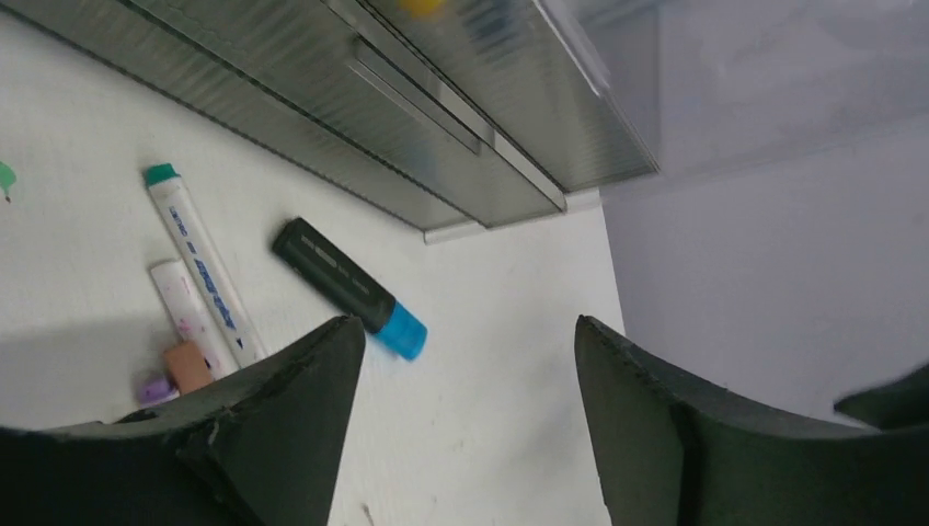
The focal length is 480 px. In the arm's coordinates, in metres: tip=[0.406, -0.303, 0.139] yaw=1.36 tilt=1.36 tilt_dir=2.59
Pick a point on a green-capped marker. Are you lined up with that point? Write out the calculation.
Green-capped marker: pixel (8, 175)
Going straight down, the gripper lands at: (241, 350)
Gap right in the image ≈ -0.090 m
Gap up in the image ≈ 0.046 m
Image right, in the arm's axes = (cos(yaw), sin(yaw)) = (cos(1.36), sin(1.36)) = (0.209, 0.978)
Image up, in the arm's axes = (-sin(yaw), cos(yaw)) = (-0.978, 0.209)
Move = gap right * image right + gap up * image up = -0.090 * (0.209, 0.978) + 0.046 * (-0.978, 0.209) = (-0.064, -0.078) m
New position = tip + move = (0.406, -0.303) + (-0.064, -0.078) = (0.342, -0.381) m
Length of the move = sqrt((-0.064)^2 + (-0.078)^2) = 0.101 m
Lined up (within 0.02 m)? 0.101 >= 0.02, so no
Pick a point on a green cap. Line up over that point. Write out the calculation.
Green cap: pixel (162, 172)
Going straight down, the gripper lands at: (241, 350)
Gap right in the image ≈ -0.047 m
Gap up in the image ≈ 0.068 m
Image right, in the arm's axes = (cos(yaw), sin(yaw)) = (cos(1.36), sin(1.36)) = (0.209, 0.978)
Image up, in the arm's axes = (-sin(yaw), cos(yaw)) = (-0.978, 0.209)
Move = gap right * image right + gap up * image up = -0.047 * (0.209, 0.978) + 0.068 * (-0.978, 0.209) = (-0.076, -0.032) m
New position = tip + move = (0.406, -0.303) + (-0.076, -0.032) = (0.330, -0.335) m
Length of the move = sqrt((-0.076)^2 + (-0.032)^2) = 0.082 m
Lined up to begin with (within 0.02 m)? 0.082 >= 0.02, so no
